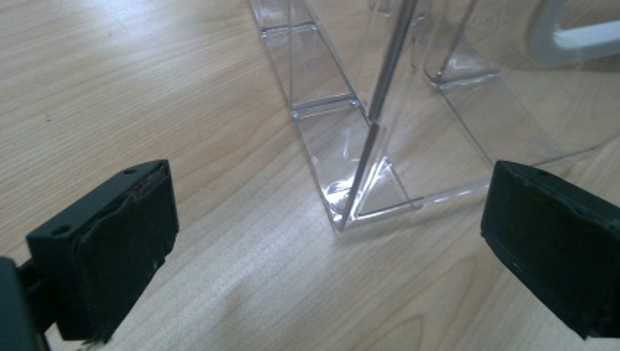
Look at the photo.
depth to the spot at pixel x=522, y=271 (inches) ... 2.9
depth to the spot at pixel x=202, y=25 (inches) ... 9.1
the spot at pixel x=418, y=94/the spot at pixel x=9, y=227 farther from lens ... spot at pixel x=418, y=94
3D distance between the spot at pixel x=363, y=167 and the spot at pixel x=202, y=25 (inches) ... 6.3
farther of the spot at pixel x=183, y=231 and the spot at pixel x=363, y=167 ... spot at pixel x=363, y=167
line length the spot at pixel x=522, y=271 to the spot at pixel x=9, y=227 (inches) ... 8.0
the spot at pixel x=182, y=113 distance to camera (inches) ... 7.4
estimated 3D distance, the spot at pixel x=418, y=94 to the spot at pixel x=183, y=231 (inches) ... 6.4
